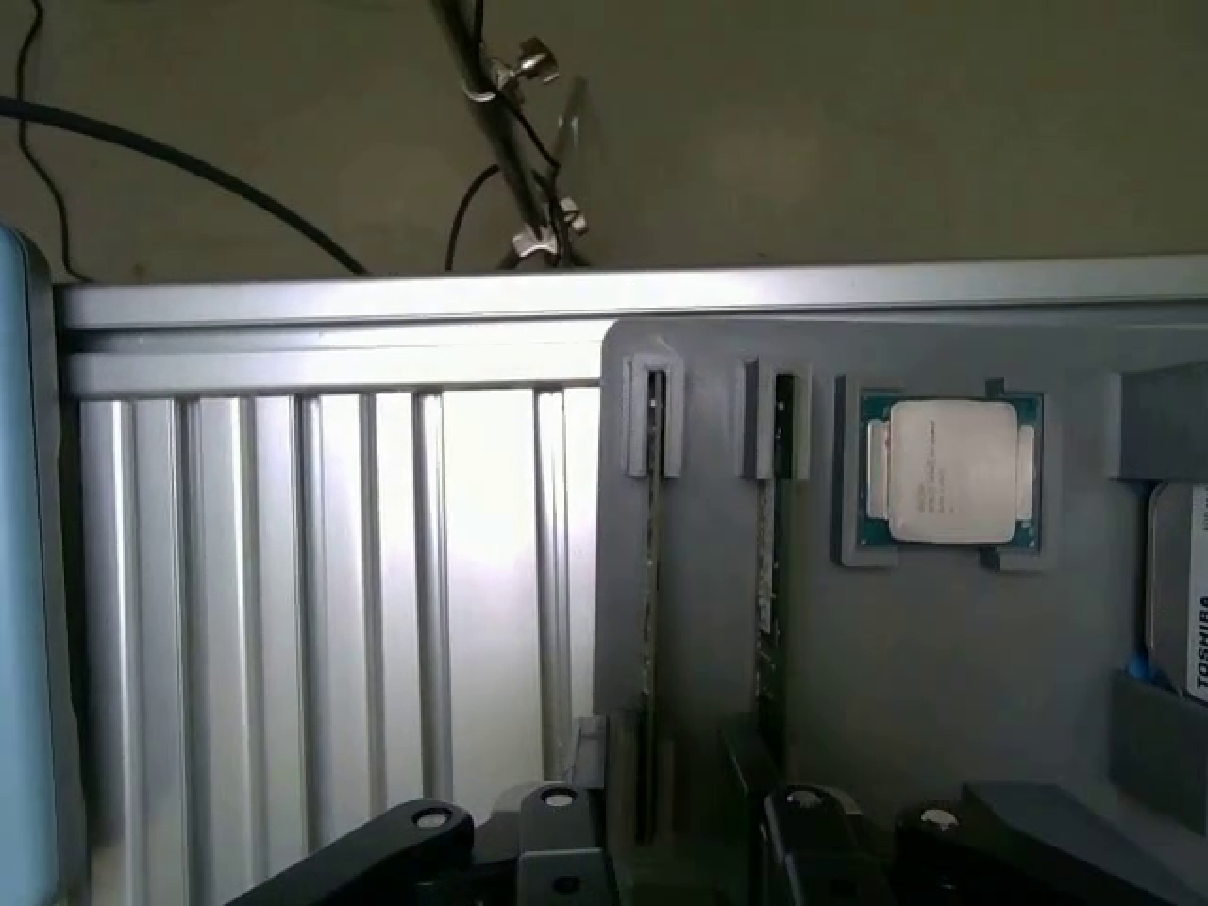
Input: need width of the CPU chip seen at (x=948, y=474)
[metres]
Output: 0.051 m
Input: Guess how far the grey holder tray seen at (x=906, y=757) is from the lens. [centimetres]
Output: 23.1 cm
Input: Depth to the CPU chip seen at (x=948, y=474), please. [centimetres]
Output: 21.7 cm
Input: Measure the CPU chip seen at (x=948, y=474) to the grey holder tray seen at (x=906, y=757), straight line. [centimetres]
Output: 9.0 cm
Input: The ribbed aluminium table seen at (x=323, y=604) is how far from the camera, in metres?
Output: 0.247 m
